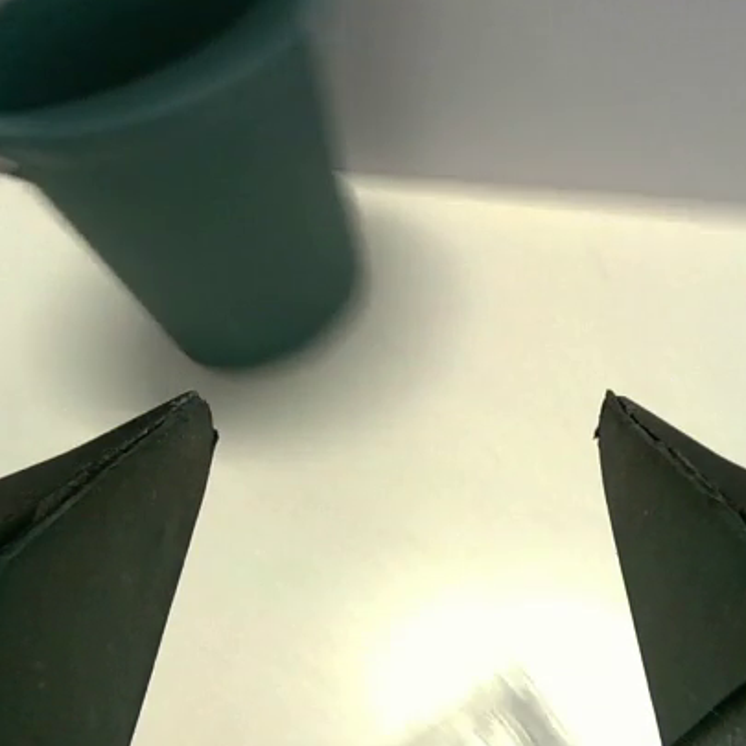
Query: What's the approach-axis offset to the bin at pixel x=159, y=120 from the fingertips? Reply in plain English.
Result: Ignoring sideways offset, the bin at pixel x=159, y=120 is ahead of the fingertips along the gripper's pointing direction by 21 centimeters.
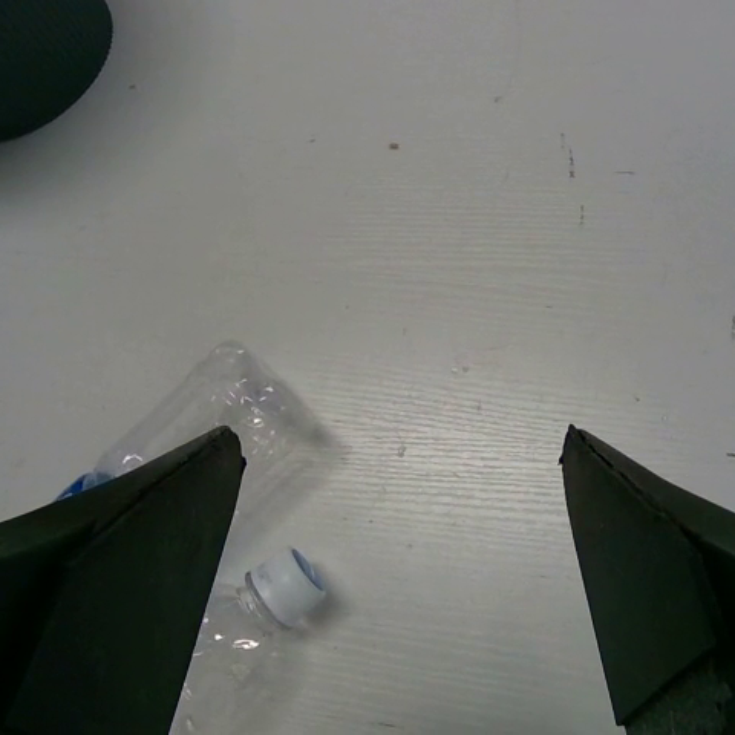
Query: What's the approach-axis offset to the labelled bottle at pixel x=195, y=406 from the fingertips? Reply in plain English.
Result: Ignoring sideways offset, the labelled bottle at pixel x=195, y=406 is ahead of the fingertips along the gripper's pointing direction by 12 centimeters.
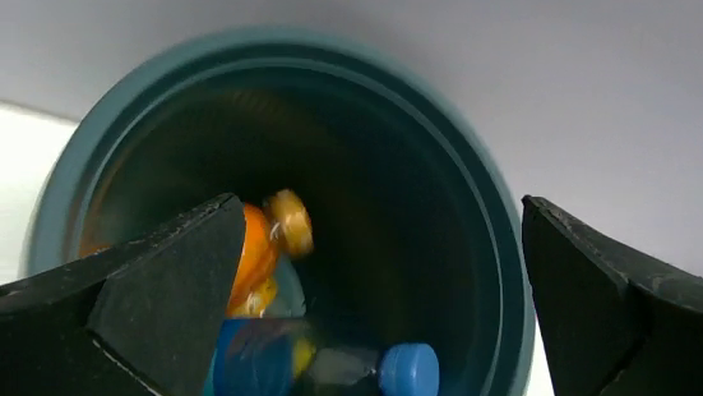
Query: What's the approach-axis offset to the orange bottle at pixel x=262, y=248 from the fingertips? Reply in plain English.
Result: Ignoring sideways offset, the orange bottle at pixel x=262, y=248 is ahead of the fingertips along the gripper's pointing direction by 8 centimeters.
